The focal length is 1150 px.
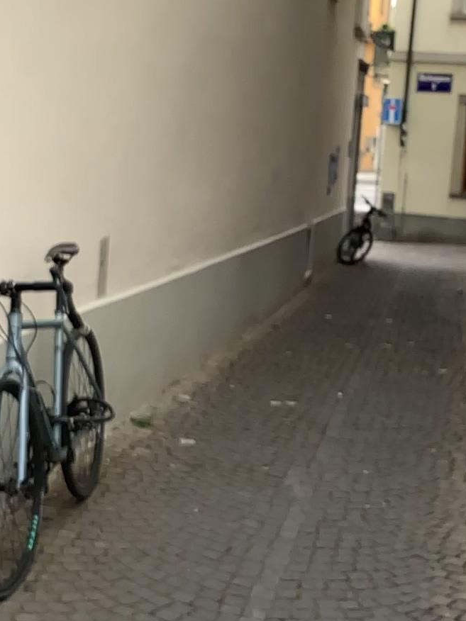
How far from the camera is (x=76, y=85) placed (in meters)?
4.72

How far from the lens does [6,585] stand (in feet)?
11.9

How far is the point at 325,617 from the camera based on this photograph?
366cm

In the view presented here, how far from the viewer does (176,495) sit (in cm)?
479

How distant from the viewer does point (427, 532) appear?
447 centimetres
